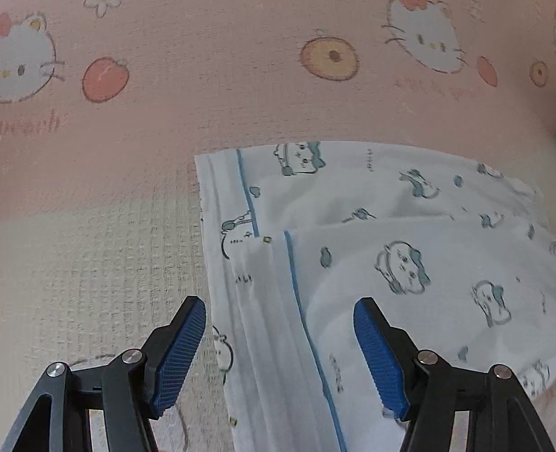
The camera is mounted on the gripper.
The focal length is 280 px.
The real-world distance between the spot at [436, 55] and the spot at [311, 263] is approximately thirteen inches.
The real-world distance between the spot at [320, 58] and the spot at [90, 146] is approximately ten inches.
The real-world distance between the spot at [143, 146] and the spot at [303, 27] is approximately eight inches.
